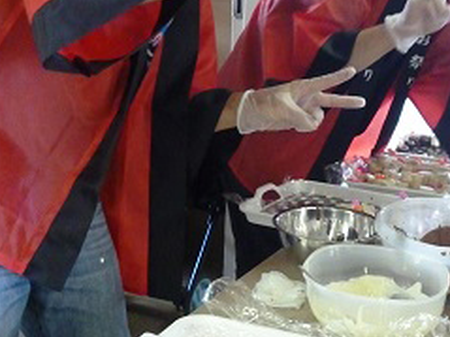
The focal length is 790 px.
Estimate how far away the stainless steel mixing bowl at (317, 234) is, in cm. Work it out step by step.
Edges: (282, 244), (373, 217)
Actual size ≈ 16.0 cm
Apparent size = √((373 − 282)² + (244 − 217)²) = 95 px
Distance = focal length × actual size / apparent size = 790 × 16.0 / 95 = 133.1 cm
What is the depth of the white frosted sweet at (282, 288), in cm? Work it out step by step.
Edges: (252, 291), (305, 291)
Actual size ≈ 7.2 cm
Apparent size = 305 − 252 = 53 px
Distance = focal length × actual size / apparent size = 790 × 7.2 / 53 = 107.3 cm
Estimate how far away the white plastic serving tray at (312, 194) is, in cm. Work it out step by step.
Edges: (248, 221), (405, 195)
Actual size ≈ 29.3 cm
Apparent size = √((405 − 248)² + (221 − 195)²) = 159 px
Distance = focal length × actual size / apparent size = 790 × 29.3 / 159 = 145.6 cm
